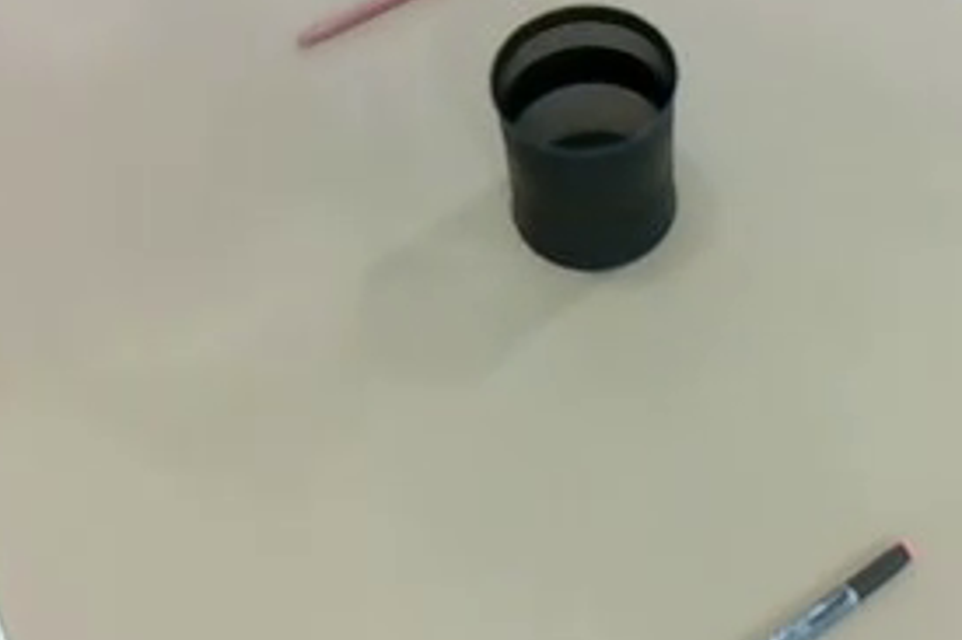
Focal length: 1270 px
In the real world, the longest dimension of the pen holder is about 121 mm.
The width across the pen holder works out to 70 mm.
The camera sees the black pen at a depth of 521 mm.
